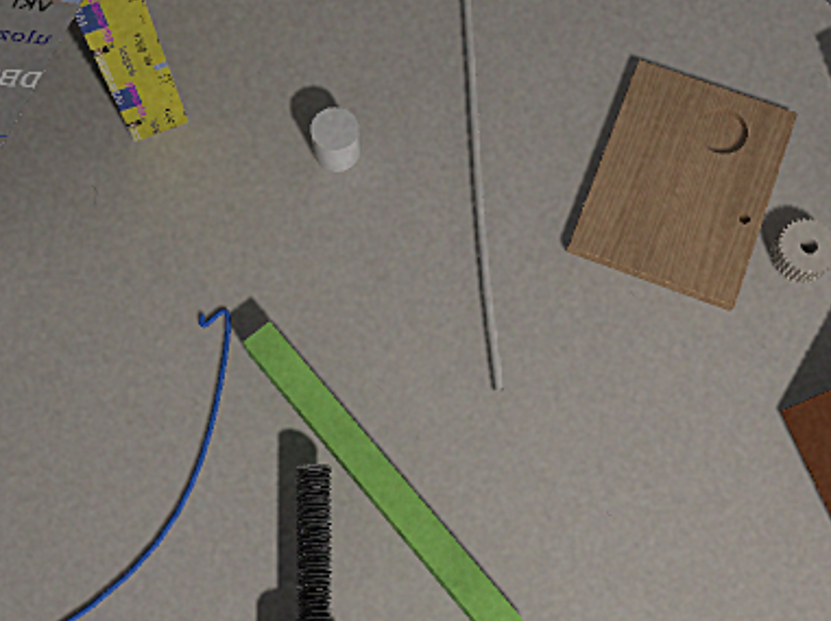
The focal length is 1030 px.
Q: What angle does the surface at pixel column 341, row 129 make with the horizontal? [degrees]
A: 0 deg
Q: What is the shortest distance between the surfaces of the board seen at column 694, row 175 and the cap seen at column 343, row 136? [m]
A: 0.139m
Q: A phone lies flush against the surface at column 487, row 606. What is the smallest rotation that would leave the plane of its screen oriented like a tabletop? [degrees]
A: 1 deg
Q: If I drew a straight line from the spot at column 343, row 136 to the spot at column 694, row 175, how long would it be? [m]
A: 0.213m
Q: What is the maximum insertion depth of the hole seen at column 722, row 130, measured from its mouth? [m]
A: 0.005m
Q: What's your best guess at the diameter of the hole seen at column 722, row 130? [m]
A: 0.031m
